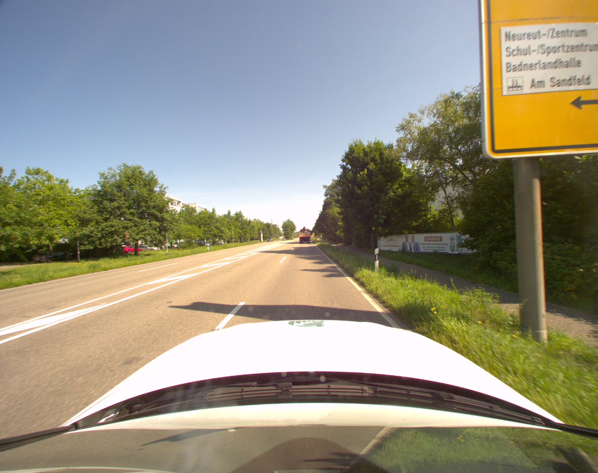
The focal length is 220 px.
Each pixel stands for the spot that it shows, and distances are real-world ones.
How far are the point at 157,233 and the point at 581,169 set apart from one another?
114ft

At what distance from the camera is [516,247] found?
679 centimetres

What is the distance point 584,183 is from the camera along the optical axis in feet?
18.3

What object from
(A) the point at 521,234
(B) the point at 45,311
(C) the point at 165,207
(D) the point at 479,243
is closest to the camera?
(B) the point at 45,311

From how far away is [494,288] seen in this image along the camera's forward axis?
249 inches

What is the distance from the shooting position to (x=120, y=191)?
27585 mm

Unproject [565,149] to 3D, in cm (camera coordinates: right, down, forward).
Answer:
(347, -111, 296)

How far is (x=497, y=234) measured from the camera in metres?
7.36

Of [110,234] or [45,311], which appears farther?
[110,234]

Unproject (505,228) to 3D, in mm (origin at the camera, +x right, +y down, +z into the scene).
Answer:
(6937, -214, 7673)

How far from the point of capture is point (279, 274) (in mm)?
8892

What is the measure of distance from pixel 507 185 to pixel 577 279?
4.03 meters

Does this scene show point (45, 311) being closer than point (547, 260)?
Yes

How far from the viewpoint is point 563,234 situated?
6.70 metres

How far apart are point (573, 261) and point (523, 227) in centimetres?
177

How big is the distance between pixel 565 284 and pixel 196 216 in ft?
227

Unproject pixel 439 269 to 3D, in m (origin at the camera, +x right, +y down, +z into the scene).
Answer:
(5.86, 1.45, 9.60)

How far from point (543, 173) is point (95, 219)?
1414 inches

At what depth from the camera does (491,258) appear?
25.0 ft

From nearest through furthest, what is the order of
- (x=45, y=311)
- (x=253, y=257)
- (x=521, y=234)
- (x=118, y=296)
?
(x=45, y=311) < (x=118, y=296) < (x=521, y=234) < (x=253, y=257)

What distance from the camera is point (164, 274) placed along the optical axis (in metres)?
10.1

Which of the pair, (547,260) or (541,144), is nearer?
(541,144)

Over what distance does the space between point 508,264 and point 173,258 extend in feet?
78.7
